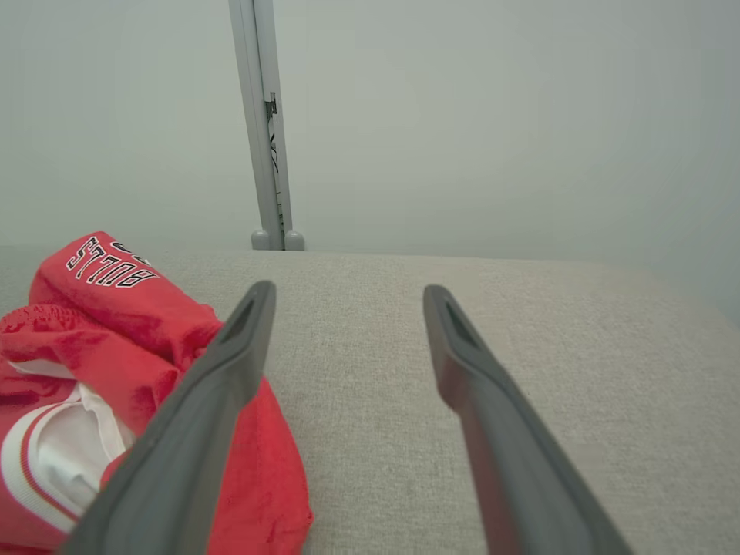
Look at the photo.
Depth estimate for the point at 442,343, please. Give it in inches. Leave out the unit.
3.4
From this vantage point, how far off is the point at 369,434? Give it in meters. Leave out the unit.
0.235
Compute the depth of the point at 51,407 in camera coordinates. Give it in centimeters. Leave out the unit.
17.4
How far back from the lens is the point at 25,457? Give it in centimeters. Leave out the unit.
14.5
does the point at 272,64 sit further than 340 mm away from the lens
yes
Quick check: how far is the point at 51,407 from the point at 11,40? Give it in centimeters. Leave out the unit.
75.1
